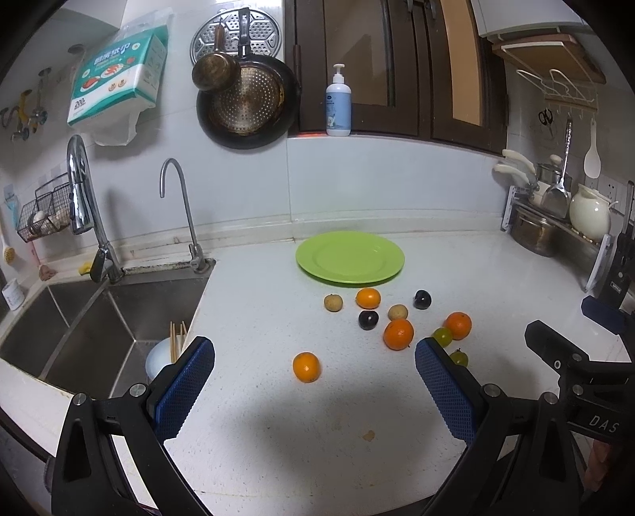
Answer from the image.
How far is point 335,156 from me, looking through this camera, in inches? 20.3 in.
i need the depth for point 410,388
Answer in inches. 9.4 in or so.
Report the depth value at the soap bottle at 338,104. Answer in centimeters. It's about 45.7 cm away.
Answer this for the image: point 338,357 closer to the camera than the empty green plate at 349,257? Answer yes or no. Yes
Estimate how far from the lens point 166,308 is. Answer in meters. The depth is 0.510 m.
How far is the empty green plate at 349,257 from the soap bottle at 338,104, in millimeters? It's about 349 mm.
